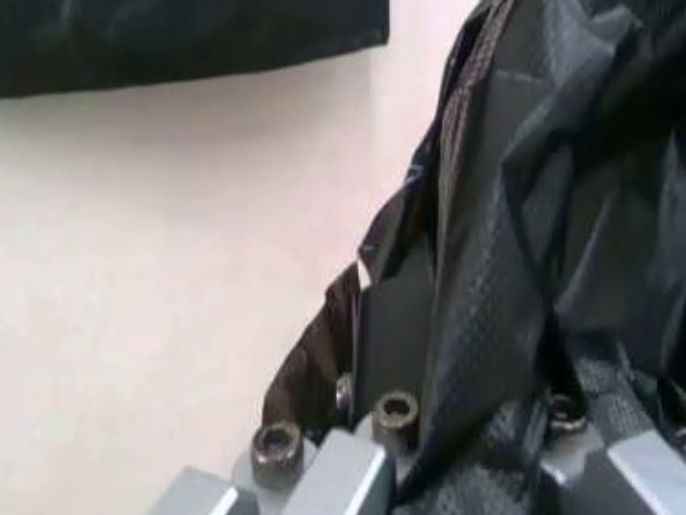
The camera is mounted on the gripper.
**Which object lies further away from the lens, the point at (x=13, y=372) or the point at (x=322, y=235)?
(A) the point at (x=13, y=372) (B) the point at (x=322, y=235)**
B

**Quick one: depth of the point at (x=44, y=403)?
(A) 32.5 cm (B) 46.5 cm**
B

**distance camera the point at (x=71, y=384)
(A) 71.3 cm (B) 31.1 cm (C) 108.1 cm (D) 47.1 cm**
D

**Is the point at (x=117, y=477) less than 21 cm out from the lens?
(A) Yes (B) No**
B

